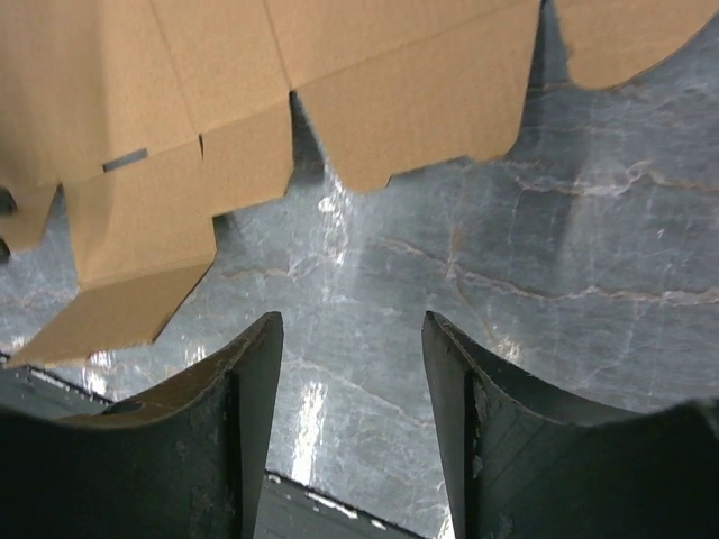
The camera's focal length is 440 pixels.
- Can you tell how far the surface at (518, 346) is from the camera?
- About 17.1 cm from the camera.
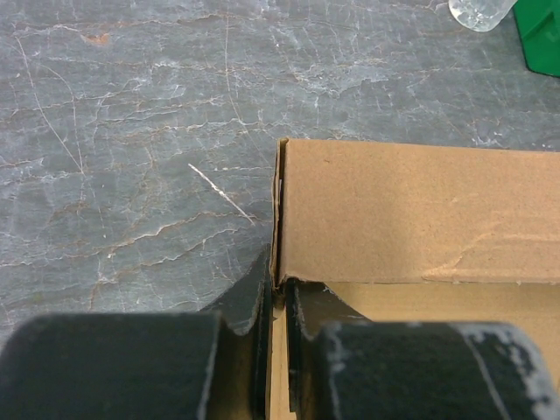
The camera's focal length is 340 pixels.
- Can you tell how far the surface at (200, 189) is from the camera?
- About 26.1 cm from the camera.
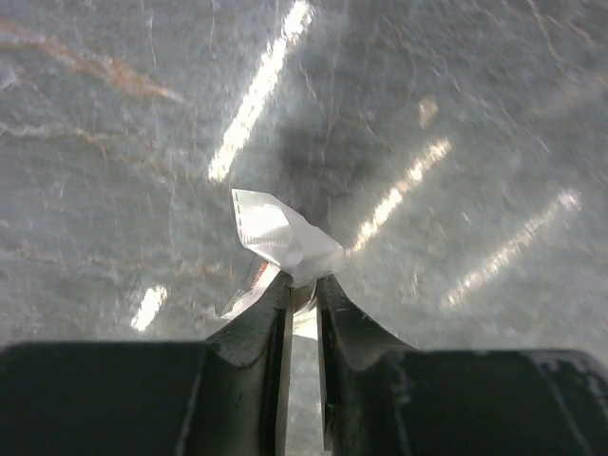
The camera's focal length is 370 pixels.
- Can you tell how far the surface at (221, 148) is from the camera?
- About 15.2 cm from the camera.
